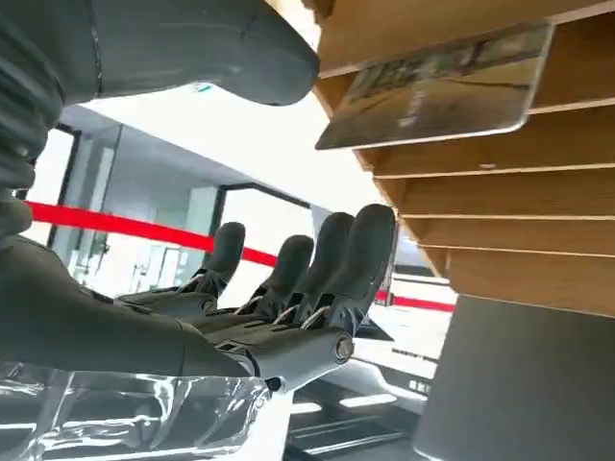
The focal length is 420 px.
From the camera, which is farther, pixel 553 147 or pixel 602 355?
pixel 602 355

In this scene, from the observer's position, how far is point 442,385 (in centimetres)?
26.4

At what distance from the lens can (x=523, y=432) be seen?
0.225m

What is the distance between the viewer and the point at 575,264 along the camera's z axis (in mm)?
185

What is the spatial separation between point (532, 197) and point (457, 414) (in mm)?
158

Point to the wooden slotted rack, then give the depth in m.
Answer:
(578, 202), 0.144 m

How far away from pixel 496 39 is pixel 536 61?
0.71 inches

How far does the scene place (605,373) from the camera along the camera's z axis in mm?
213

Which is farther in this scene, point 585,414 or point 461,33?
point 585,414

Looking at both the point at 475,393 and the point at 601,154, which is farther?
the point at 475,393

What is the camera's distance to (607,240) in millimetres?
156

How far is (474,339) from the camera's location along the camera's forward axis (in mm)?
265

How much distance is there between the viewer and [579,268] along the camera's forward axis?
18.4cm

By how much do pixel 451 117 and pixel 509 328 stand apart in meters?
0.200

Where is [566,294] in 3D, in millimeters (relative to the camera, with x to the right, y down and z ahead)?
(117, 29, 185)

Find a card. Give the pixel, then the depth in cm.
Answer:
(439, 86), 10.8 cm

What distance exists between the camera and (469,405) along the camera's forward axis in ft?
0.815

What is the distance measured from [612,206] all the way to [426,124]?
0.084m

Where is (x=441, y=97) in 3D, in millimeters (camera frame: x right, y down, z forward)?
(34, -34, 105)
